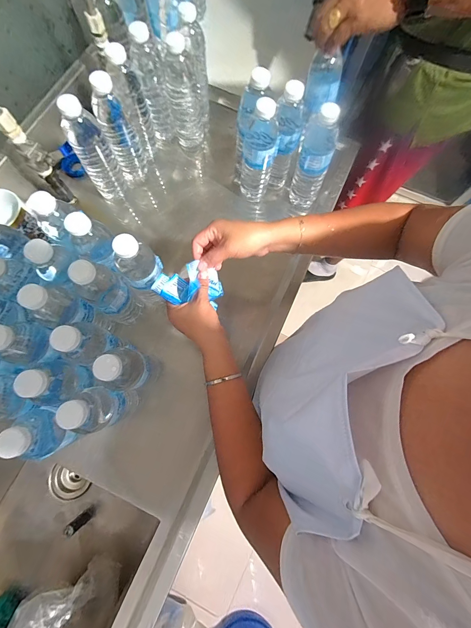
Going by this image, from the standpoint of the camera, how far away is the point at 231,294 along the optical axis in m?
0.705

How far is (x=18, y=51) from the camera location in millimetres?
532

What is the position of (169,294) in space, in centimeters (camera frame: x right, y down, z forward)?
(-10.0, -3.0, 41.3)

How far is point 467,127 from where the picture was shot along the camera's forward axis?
0.721m

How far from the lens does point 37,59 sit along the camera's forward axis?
0.569 metres

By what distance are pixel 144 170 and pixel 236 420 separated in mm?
558

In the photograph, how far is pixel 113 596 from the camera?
2.054 feet

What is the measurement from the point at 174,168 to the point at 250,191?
0.229m

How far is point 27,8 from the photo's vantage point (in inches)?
20.43

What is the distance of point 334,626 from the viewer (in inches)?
6.97

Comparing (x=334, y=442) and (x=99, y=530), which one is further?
(x=99, y=530)

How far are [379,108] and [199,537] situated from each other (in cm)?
190.5

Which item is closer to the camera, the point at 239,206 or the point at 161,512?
the point at 161,512

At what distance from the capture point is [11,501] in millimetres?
784

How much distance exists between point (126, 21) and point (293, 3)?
2.070 ft

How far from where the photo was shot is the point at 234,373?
0.378 metres

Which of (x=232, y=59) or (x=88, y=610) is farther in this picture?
(x=232, y=59)

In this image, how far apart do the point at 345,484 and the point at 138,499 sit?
1.314 feet

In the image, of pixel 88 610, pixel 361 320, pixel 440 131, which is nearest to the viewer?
pixel 361 320

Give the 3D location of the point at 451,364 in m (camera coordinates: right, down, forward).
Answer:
(0.156, 0.036, 0.197)

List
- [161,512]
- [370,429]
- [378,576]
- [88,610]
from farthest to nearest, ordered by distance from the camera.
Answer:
1. [88,610]
2. [161,512]
3. [370,429]
4. [378,576]

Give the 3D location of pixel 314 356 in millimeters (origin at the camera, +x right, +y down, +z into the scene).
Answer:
(90, 48, 311)

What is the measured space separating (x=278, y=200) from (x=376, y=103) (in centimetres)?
38.6
